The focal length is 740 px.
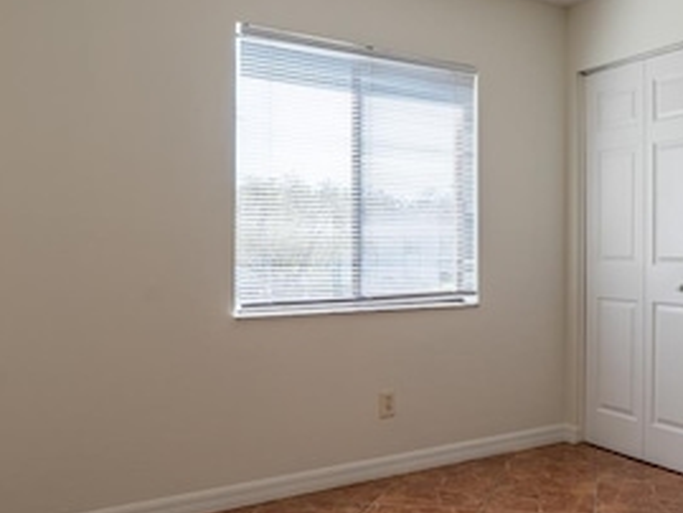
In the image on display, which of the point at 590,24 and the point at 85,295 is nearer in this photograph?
the point at 85,295

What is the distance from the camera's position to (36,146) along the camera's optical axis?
10.1ft

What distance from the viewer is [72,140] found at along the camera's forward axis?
312cm

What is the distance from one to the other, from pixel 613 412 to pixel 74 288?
267 centimetres

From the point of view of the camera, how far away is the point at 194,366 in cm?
332

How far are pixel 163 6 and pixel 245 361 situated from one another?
4.95 feet

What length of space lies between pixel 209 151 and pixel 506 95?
1.63 meters

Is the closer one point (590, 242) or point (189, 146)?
point (189, 146)

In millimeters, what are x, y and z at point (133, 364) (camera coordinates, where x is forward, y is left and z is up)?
(3222, 779, -425)

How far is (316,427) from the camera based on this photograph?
3.54m

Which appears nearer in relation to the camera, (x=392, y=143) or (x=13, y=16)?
(x=13, y=16)

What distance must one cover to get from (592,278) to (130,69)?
2.53 m

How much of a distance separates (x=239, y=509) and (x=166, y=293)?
0.97m

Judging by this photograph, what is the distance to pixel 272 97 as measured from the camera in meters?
3.49

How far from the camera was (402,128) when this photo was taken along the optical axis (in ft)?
12.4

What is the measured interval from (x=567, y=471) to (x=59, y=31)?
2913mm

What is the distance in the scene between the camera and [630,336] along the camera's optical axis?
148 inches

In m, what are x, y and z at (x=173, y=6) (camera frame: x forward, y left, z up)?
(3.27, 0.65, 1.03)

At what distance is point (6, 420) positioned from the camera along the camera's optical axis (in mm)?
3041

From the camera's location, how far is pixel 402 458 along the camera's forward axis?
3.70 meters

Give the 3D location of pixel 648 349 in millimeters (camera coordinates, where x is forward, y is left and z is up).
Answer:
(3635, -1595, -487)
